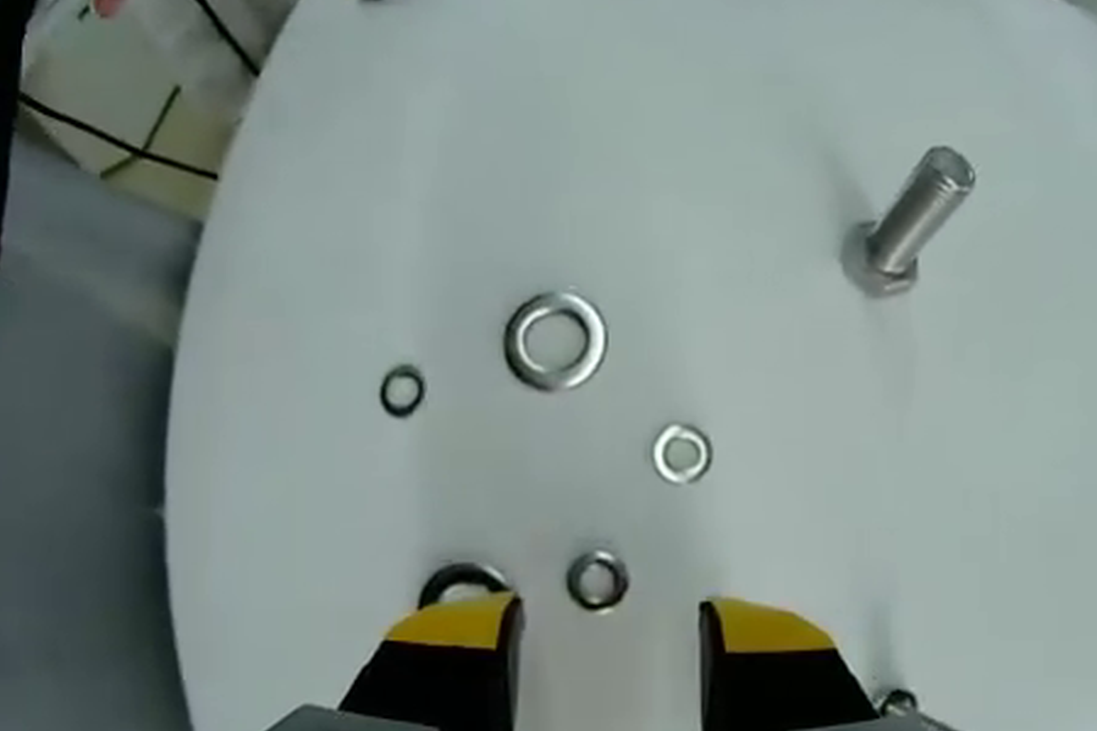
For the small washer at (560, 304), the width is 3.3 cm.
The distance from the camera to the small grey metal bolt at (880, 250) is 16.2 cm.
